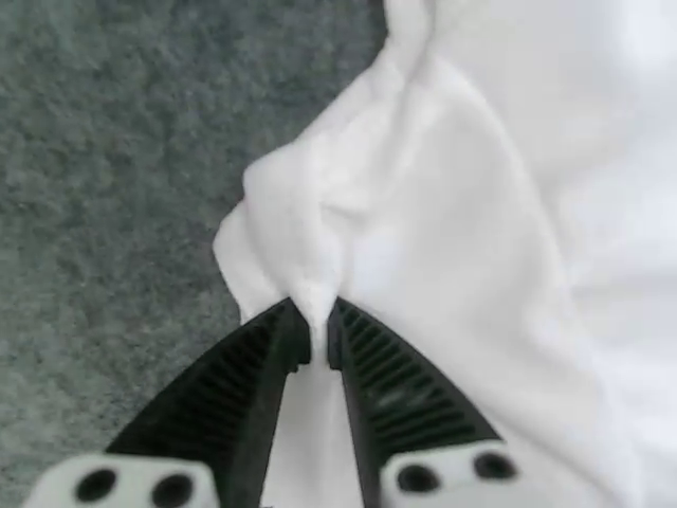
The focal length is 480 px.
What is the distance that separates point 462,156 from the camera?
112 millimetres

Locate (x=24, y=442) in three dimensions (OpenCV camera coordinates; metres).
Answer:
(-0.087, 0.055, 0.136)

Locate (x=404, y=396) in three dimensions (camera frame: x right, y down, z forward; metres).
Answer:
(0.014, 0.029, 0.094)

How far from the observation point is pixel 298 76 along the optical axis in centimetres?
9.7

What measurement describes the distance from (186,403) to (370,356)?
39 millimetres

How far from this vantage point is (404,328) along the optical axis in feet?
0.42

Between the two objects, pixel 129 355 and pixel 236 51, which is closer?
pixel 236 51

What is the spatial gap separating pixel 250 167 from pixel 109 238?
0.04 metres

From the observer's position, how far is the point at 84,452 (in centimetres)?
13.8

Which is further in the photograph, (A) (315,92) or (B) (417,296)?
(B) (417,296)

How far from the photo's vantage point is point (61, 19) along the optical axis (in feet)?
0.30

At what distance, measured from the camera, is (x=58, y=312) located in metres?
0.12

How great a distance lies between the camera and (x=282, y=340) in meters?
0.11

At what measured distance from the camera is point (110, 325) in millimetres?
121

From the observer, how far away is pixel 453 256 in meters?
0.12

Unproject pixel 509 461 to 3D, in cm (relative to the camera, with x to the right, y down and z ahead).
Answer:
(2.8, 3.3, 7.6)

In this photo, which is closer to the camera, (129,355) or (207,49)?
(207,49)

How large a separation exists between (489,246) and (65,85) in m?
0.10

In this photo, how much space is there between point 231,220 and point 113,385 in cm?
5.8

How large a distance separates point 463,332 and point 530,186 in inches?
1.63

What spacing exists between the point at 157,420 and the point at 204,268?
0.04 metres
